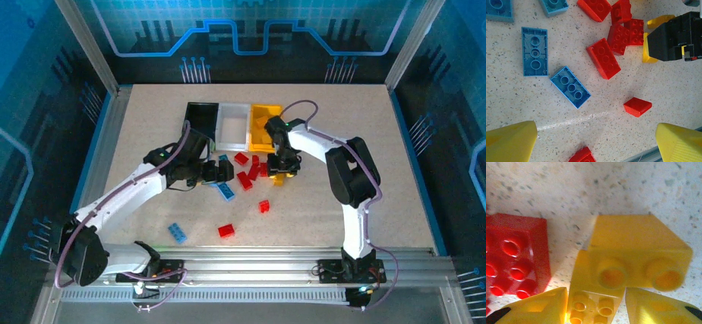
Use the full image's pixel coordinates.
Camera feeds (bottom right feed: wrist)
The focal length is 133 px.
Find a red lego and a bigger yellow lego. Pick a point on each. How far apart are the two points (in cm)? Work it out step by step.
Red lego: at (516, 259), depth ≈ 6.8 cm
Bigger yellow lego: at (638, 253), depth ≈ 3.9 cm
Difference in the image plane ≈ 5.4 cm
Depth difference = 6.8 - 3.9 = 2.9 cm
Total distance = sqrt(difference in the image plane^2 + depth difference^2) = sqrt(5.4^2 + 2.9^2) = 6.1 cm
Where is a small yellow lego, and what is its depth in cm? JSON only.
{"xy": [593, 308], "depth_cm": 7.4}
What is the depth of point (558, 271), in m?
0.10
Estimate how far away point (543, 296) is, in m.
0.07
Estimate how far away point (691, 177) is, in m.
0.06
